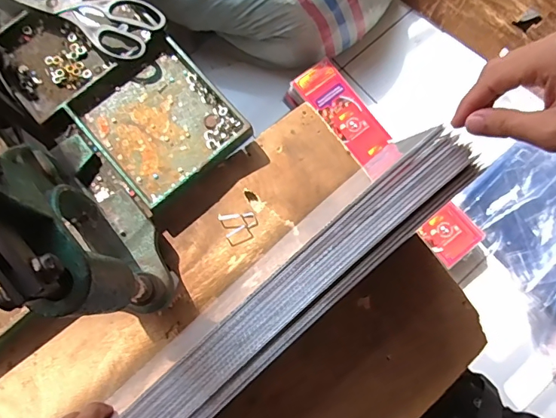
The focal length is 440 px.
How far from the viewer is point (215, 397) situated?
1.053 ft

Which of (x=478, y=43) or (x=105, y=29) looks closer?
(x=105, y=29)

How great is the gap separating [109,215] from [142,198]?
0.04 meters

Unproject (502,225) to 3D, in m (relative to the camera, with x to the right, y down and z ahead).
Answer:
(0.581, 0.045, 1.144)

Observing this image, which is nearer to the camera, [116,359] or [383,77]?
[116,359]

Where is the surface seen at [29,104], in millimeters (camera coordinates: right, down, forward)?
(-257, -108, 464)

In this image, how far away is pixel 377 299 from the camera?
45.8 cm

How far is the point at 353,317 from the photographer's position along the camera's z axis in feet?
1.49

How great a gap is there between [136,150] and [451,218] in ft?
2.81

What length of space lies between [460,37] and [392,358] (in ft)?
3.76

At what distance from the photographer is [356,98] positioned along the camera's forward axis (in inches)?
45.45

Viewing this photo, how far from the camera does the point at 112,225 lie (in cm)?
42.3

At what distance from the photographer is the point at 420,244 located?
0.48 metres

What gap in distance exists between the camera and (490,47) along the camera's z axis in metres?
1.26

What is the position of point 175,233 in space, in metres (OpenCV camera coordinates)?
(-0.106, 0.026, 0.463)

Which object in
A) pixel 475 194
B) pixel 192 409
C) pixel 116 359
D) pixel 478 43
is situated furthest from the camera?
pixel 478 43

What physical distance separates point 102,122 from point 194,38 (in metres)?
0.88

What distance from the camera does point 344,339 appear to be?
1.475 feet

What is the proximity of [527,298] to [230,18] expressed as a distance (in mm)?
1025

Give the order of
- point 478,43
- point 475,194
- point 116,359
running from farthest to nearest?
point 478,43
point 475,194
point 116,359

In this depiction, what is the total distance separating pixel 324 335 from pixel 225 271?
0.395ft

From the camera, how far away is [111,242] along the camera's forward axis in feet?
1.38

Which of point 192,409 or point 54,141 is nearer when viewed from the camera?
point 192,409
